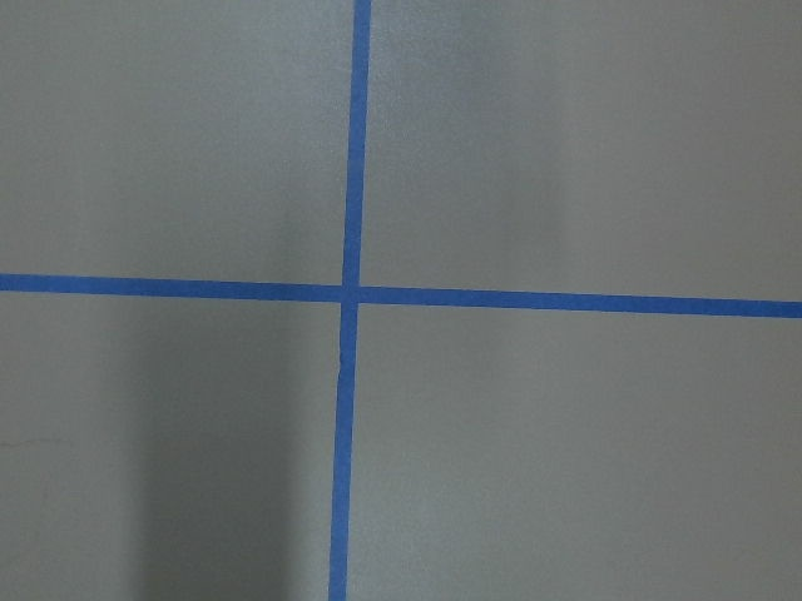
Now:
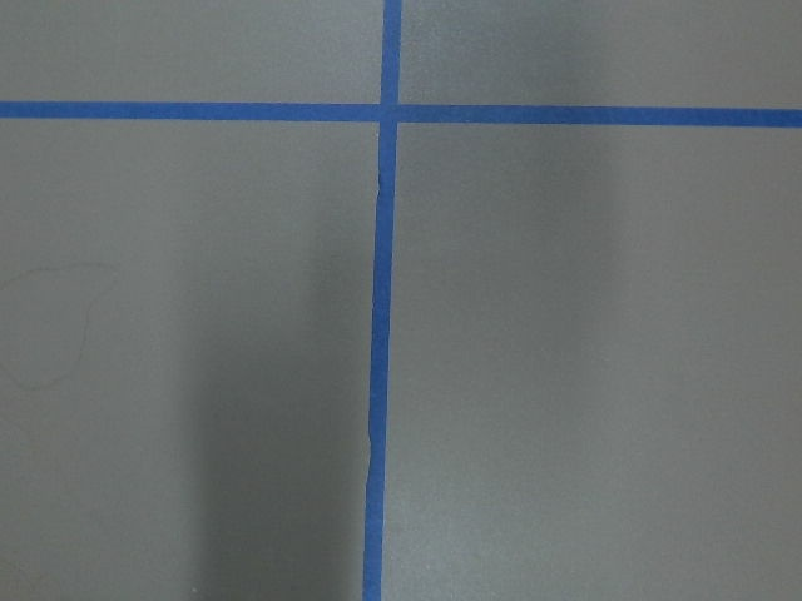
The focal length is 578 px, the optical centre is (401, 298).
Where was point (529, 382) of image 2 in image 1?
[480, 549]
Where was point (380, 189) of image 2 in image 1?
[341, 366]
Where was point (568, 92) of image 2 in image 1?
[516, 278]
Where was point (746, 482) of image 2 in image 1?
out of view
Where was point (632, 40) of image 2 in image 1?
[573, 232]
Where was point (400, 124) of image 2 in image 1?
[360, 304]
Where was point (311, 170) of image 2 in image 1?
[274, 347]
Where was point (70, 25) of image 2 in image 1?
[31, 198]
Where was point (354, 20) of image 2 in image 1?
[317, 204]
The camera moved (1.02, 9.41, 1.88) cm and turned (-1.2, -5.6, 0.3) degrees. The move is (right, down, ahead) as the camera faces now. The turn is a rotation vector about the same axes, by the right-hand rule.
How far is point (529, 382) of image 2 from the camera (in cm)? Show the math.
In image 1: (480, 549)
Lens distortion: small
With the camera's turn undone = (480, 549) rotated by (1.2, 5.6, -0.3) degrees = (539, 539)
Parallax in y = 539 - 382 = 157 px
Pixels from centre = 539 - 298 = 241 px
Depth = (focal length * move down - pixels from centre * move ahead) / parallax = (578 * 9.41 - 241 * 1.88) / 157 = (5438.98 - 453.08) / 157 = 4985.9 / 157 = 31.8 cm
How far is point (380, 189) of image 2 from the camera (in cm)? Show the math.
In image 1: (341, 366)
Lens distortion: small
With the camera's turn undone = (341, 366) rotated by (1.2, 5.6, -0.3) degrees = (398, 354)
Parallax in y = 354 - 189 = 165 px
Pixels from centre = 354 - 298 = 56 px
Depth = (focal length * move down - pixels from centre * move ahead) / parallax = (578 * 9.41 - 56 * 1.88) / 165 = (5438.98 - 105.28) / 165 = 5333.7 / 165 = 32.3 cm
